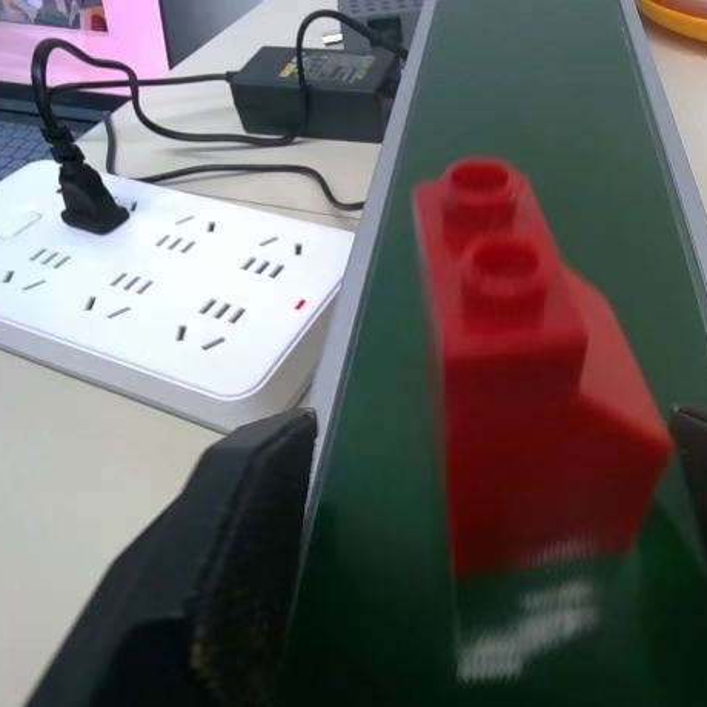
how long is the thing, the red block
~0.062 metres
